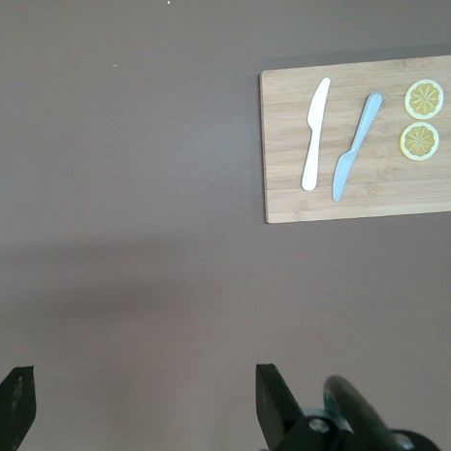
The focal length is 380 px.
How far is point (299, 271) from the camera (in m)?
0.63
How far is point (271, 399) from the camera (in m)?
0.12
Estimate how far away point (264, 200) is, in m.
0.62
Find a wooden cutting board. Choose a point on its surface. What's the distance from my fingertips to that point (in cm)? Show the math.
Where the fingertips would meet: pixel (145, 371), depth: about 16.4 cm
Wooden cutting board: pixel (386, 183), depth: about 59.4 cm
Ahead = object depth - fingertip depth = 59.4 - 16.4 = 43.0 cm
Right of the fingertips: about 35.6 cm
Down from the fingertips: about -14.0 cm
Total distance = sqrt(ahead^2 + right^2 + down^2) = sqrt(43.0^2 + 35.6^2 + (-14.0)^2) = 57.6 cm
